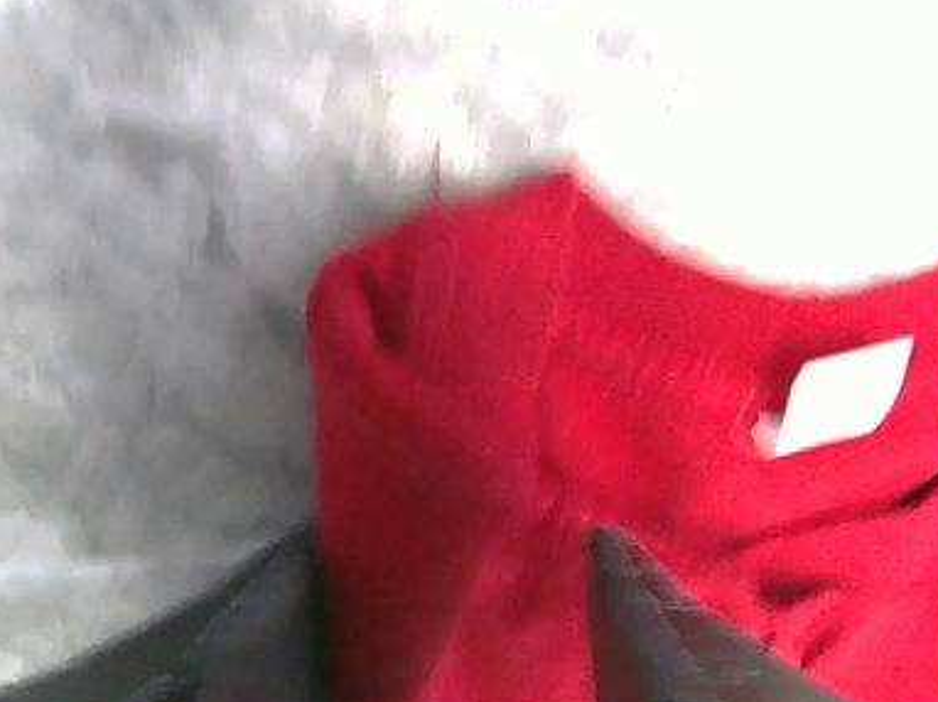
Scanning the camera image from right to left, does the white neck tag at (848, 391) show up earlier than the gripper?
yes
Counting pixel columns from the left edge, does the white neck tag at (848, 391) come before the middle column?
no
